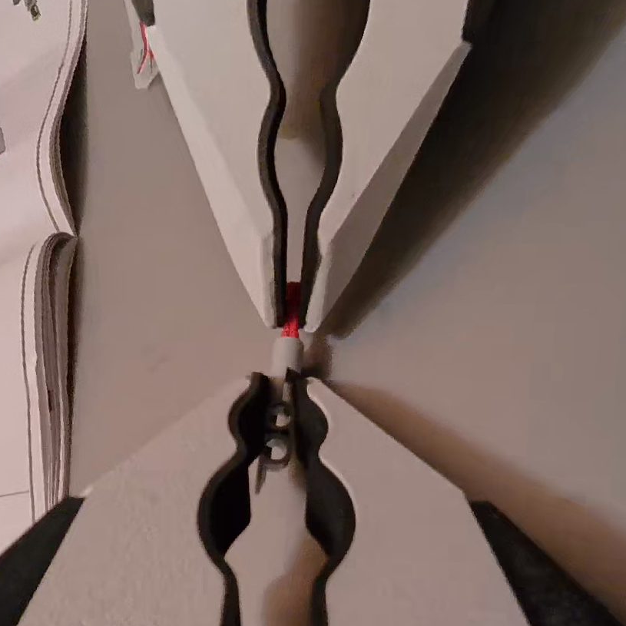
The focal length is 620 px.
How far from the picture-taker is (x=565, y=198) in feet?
0.494

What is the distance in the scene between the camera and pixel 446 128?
0.571 ft

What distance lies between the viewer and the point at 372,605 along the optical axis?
0.238 ft

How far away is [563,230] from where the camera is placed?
147 millimetres

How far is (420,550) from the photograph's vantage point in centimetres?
8.3

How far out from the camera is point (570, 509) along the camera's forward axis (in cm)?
12.0

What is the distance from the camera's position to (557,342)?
13.6 cm
